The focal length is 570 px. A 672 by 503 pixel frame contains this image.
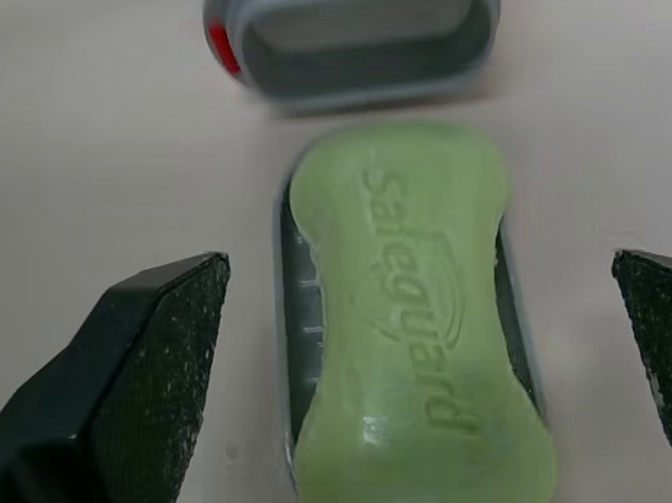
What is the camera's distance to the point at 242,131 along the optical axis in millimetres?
164

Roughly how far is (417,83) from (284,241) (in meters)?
0.056

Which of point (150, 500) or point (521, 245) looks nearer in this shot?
point (150, 500)

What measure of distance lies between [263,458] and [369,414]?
3.1cm

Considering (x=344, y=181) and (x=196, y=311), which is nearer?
(x=196, y=311)

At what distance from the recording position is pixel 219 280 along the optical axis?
0.331 feet

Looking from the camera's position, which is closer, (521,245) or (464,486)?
(464,486)

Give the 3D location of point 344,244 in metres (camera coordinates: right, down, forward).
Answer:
(0.002, -0.001, 0.116)

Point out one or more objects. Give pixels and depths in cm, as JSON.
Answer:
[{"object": "soap bar", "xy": [417, 360], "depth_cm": 10.2}]

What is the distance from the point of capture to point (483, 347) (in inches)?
4.09

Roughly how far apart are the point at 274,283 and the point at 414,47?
0.072 m

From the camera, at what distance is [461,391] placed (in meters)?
0.099

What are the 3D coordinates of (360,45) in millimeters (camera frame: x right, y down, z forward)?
(7, -54, 149)

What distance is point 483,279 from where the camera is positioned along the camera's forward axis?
0.369 ft

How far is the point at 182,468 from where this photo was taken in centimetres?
8.2

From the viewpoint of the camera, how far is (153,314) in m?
0.071

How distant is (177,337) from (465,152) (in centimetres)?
7.4

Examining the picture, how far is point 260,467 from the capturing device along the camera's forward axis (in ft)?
0.382
